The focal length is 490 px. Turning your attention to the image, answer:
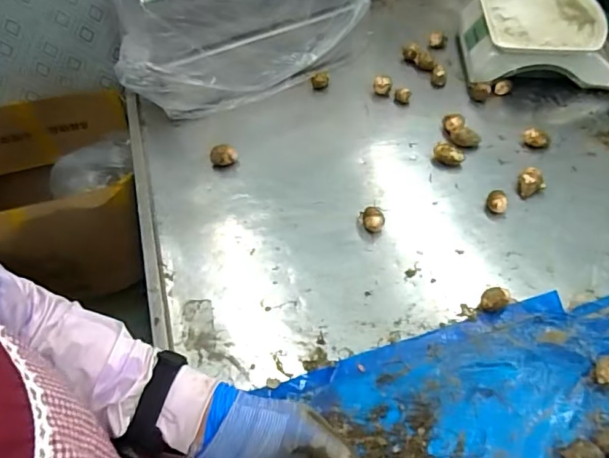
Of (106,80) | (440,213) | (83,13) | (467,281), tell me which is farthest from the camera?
(106,80)

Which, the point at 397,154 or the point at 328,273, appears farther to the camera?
the point at 397,154

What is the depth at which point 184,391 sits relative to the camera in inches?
17.05

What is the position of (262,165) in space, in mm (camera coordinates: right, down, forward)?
(-78, -118, 912)

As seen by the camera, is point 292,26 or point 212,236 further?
point 292,26

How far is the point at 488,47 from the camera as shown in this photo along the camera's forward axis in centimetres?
95.6

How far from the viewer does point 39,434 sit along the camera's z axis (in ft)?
0.806

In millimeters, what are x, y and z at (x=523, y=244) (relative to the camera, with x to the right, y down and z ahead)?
(347, 23, 786)

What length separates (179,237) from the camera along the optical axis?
0.806 metres

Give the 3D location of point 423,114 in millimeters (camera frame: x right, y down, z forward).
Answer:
(235, -226, 966)

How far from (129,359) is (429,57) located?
86.8cm

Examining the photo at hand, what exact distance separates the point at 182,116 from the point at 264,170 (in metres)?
0.212

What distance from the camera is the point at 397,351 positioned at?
687 millimetres

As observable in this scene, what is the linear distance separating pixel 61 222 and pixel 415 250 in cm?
91.7

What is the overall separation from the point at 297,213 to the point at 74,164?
3.091ft

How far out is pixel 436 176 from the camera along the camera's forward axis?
34.37 inches

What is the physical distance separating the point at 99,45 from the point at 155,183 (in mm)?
756

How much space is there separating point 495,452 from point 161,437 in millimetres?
398

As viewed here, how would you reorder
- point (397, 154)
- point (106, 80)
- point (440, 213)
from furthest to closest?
point (106, 80), point (397, 154), point (440, 213)

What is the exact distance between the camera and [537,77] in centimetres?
98.2

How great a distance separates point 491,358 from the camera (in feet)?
2.220

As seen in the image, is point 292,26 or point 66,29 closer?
point 292,26

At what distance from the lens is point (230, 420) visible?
429mm
